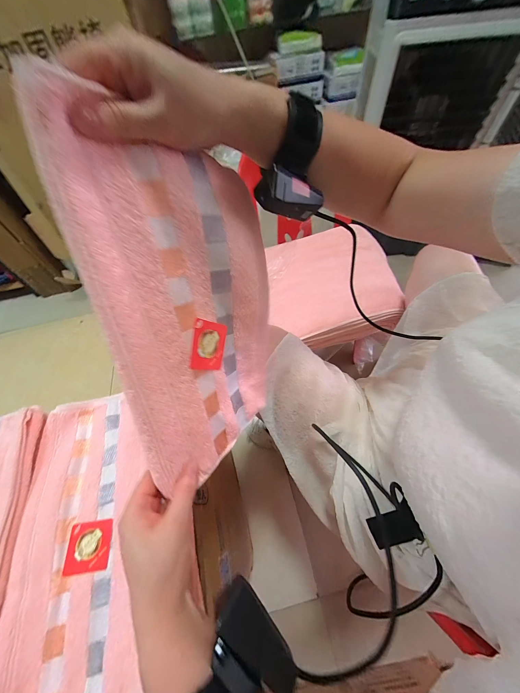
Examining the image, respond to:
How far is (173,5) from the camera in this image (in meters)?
1.147

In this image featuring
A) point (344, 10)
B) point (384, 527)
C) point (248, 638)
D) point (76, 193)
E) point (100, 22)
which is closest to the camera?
point (76, 193)

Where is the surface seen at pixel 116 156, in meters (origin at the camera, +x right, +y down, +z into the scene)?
(-0.104, -0.137, 0.175)

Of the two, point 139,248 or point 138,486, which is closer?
point 139,248

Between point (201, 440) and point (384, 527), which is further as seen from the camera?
point (384, 527)

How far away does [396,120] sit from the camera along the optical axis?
0.835 meters

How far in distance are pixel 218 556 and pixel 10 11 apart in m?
1.521

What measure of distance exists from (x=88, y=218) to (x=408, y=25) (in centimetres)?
99.7

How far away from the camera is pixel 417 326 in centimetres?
54.4

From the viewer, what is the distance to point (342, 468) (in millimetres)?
362

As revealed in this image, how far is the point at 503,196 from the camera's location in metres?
0.195

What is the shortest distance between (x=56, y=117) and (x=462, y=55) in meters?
1.128

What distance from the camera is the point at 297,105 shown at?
206mm

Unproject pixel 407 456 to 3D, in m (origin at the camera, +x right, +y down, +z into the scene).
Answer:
(0.129, 0.097, 0.215)

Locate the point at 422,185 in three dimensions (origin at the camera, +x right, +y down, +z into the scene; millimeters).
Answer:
(162, -161, 243)

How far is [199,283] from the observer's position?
23.7cm

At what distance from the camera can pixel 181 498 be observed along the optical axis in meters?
0.230

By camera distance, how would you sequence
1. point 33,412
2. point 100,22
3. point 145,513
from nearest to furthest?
point 145,513
point 33,412
point 100,22

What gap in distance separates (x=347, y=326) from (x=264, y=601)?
29.13 inches

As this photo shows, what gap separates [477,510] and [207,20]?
206.3 cm

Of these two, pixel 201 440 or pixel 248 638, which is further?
pixel 201 440

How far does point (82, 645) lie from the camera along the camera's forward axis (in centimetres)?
25.9

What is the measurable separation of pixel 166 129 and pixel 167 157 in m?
0.016
